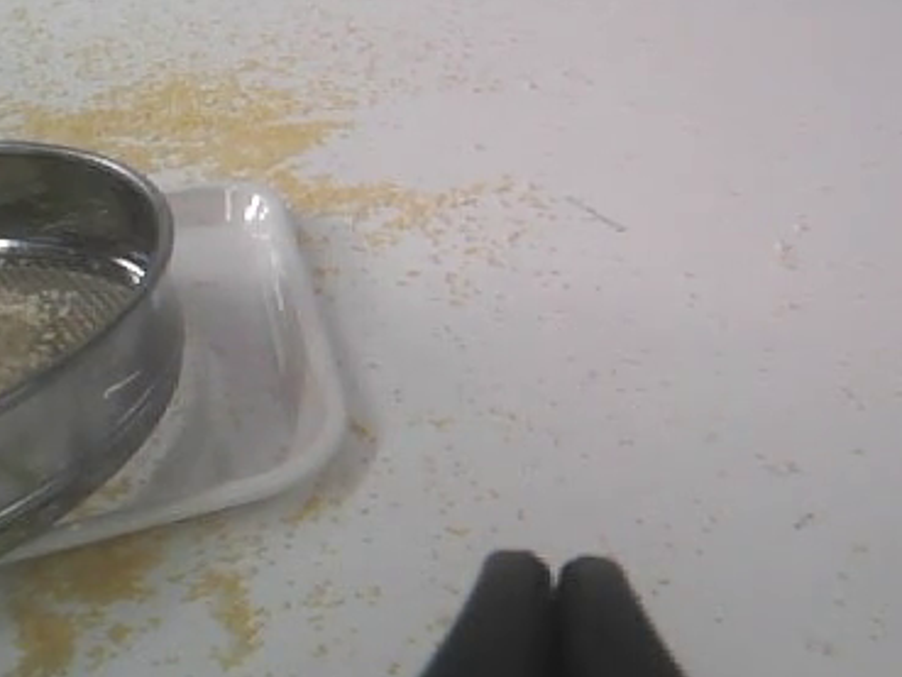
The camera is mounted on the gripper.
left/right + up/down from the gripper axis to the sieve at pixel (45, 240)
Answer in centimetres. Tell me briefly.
Go 18.5 cm to the left and 5.8 cm down.
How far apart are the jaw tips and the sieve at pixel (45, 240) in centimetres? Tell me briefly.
Estimated at 38.5 cm.
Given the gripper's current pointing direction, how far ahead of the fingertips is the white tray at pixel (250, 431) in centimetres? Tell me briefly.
25.2 cm.
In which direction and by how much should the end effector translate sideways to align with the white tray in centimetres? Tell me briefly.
9.5 cm to the left, approximately.
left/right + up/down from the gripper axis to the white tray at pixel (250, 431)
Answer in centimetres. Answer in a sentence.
The gripper should go 9.5 cm to the left and 9.8 cm down.
